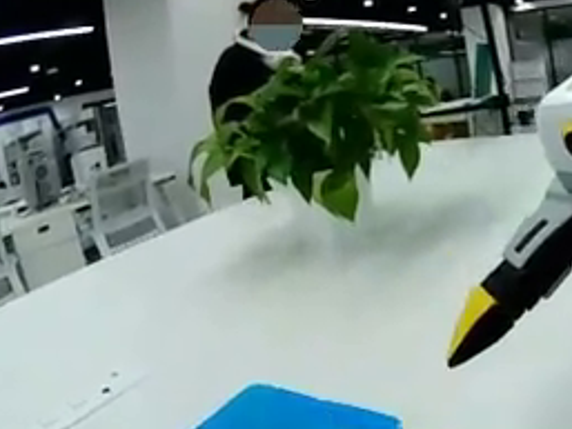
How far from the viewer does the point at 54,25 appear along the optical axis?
4507 mm

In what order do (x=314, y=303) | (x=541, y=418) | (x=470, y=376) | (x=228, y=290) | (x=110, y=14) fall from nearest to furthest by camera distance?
1. (x=541, y=418)
2. (x=470, y=376)
3. (x=314, y=303)
4. (x=228, y=290)
5. (x=110, y=14)

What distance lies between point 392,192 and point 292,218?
0.249m

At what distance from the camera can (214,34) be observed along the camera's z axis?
3501mm

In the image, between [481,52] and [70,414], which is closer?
[70,414]

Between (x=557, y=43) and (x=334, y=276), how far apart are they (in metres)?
5.704

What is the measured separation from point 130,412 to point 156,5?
3516 mm

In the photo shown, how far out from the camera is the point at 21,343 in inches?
25.23

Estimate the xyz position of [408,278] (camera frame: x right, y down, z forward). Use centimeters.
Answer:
(15.3, 8.2, 57.5)

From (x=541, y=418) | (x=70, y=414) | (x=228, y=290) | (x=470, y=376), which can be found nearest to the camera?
(x=541, y=418)

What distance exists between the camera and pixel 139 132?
3771mm

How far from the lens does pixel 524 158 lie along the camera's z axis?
3.877 feet

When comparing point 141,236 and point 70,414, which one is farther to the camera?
point 141,236

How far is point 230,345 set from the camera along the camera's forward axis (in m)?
0.505

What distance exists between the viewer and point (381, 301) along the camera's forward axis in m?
0.527

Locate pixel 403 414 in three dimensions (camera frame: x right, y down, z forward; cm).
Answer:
(8.3, 15.1, 32.2)

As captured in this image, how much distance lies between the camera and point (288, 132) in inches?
26.69

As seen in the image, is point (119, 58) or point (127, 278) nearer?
point (127, 278)

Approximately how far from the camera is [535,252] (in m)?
0.240

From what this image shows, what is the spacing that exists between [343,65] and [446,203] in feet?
1.188

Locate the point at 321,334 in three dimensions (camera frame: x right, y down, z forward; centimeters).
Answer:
(3.5, 12.7, 48.6)

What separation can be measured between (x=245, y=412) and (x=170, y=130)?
11.114ft

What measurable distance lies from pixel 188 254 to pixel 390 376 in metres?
0.633
